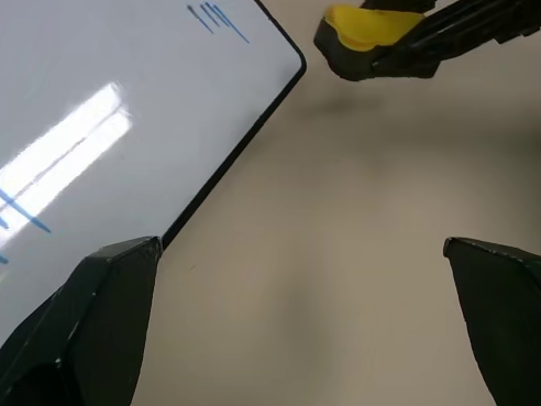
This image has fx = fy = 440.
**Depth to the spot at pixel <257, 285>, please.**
Roughly 7.3 inches from the viewpoint.

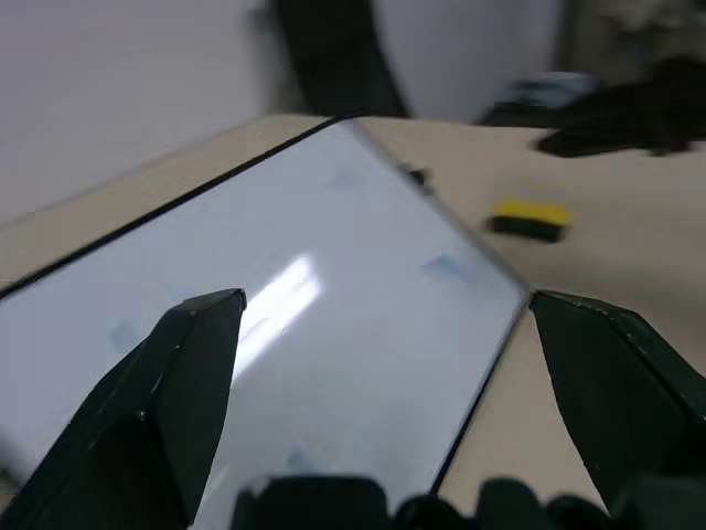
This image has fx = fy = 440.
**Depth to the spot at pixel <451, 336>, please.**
Roughly 10.3 inches from the viewpoint.

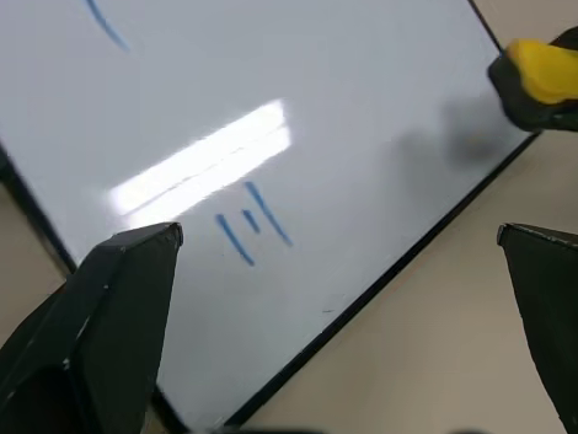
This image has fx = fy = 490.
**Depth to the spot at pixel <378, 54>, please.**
Roughly 9.6 inches from the viewpoint.

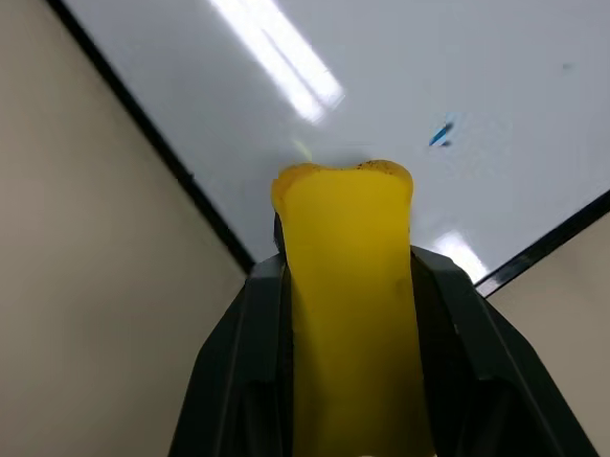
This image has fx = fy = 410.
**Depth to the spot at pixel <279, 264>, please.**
Roughly 3.4 inches from the viewpoint.

